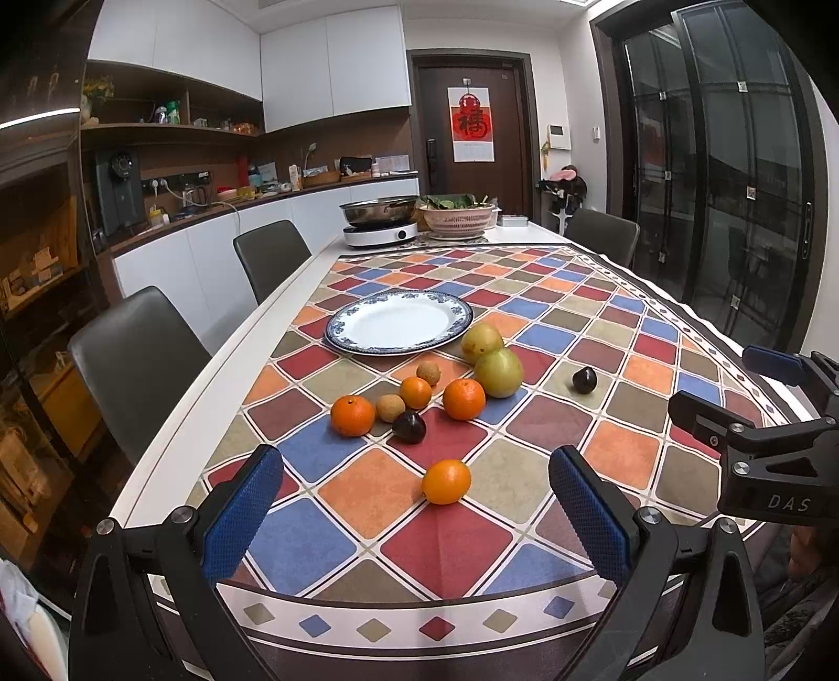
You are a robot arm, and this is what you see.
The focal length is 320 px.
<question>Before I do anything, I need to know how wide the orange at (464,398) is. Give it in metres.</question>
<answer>0.040 metres</answer>
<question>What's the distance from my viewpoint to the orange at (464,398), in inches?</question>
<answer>11.2 inches</answer>
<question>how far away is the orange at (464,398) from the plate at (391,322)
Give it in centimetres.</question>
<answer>23.5 centimetres</answer>
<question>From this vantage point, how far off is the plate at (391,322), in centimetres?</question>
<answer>48.8 centimetres</answer>
